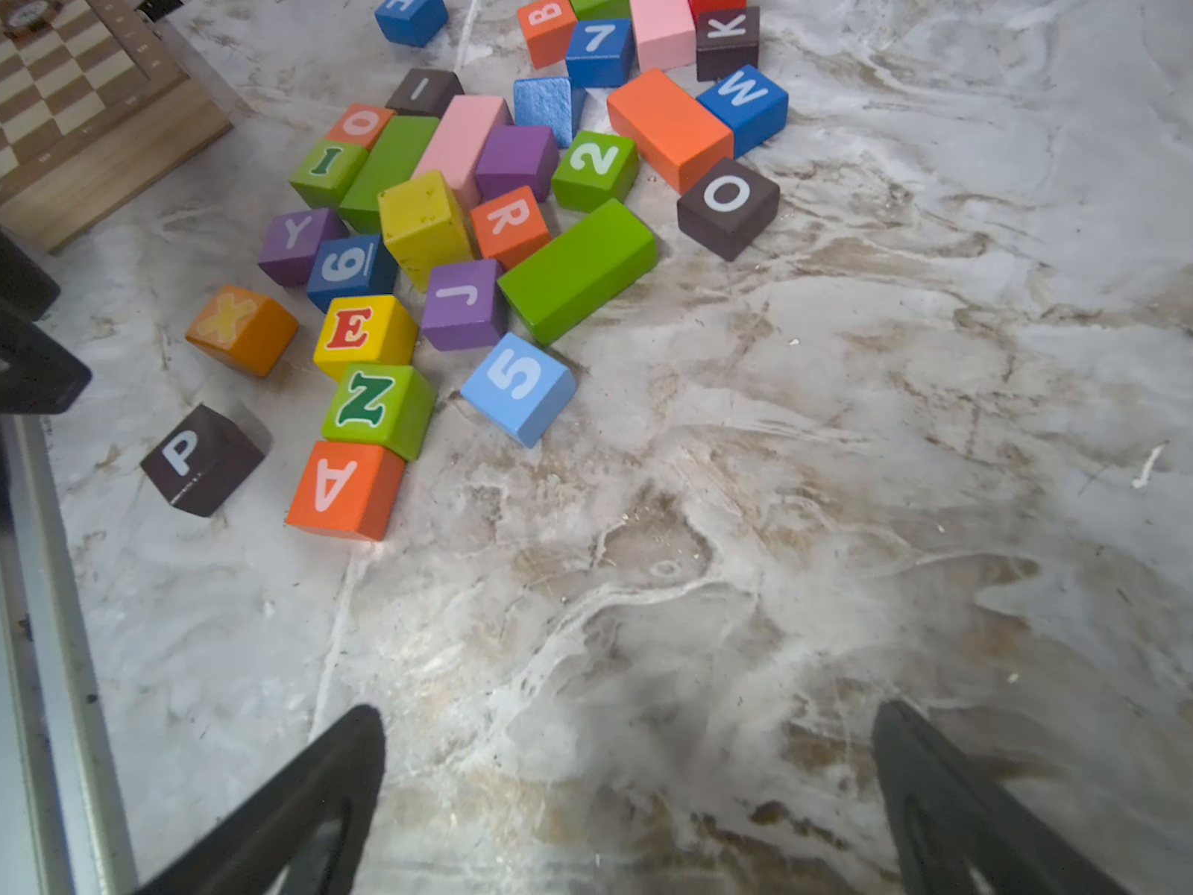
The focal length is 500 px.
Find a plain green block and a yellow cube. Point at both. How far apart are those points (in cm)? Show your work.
Plain green block: at (583, 268), depth ≈ 19.6 cm
Yellow cube: at (369, 327), depth ≈ 19.6 cm
Difference in the image plane ≈ 8.6 cm
Depth difference = 19.6 - 19.6 = 0.0 cm
Distance = sqrt(difference in the image plane^2 + depth difference^2) = sqrt(8.6^2 + 0.0^2) = 8.6 cm
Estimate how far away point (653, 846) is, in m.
0.134
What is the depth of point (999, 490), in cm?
15.6
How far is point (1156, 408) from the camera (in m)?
0.158
